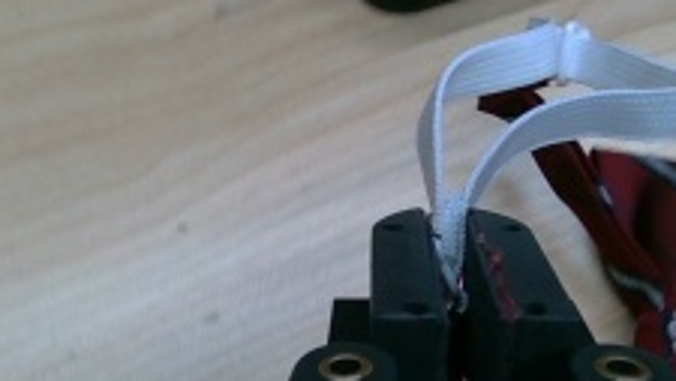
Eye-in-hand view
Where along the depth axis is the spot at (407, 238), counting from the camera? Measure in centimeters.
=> 10.2 cm
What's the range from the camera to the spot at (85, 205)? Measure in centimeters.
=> 20.1 cm
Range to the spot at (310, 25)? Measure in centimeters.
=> 23.7 cm
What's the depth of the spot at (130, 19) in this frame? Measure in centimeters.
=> 23.9 cm
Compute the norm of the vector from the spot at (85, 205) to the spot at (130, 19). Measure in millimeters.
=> 75 mm
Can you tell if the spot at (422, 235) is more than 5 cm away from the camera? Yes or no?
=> yes
